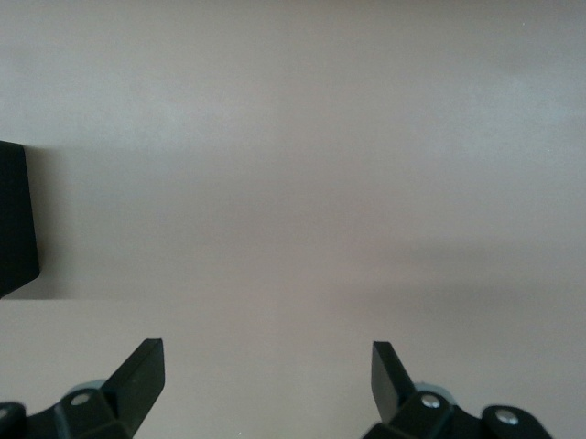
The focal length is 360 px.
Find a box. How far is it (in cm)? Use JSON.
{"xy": [16, 219], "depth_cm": 53.4}
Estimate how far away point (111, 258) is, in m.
0.589
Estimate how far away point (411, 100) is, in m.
0.543
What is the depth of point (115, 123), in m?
0.555
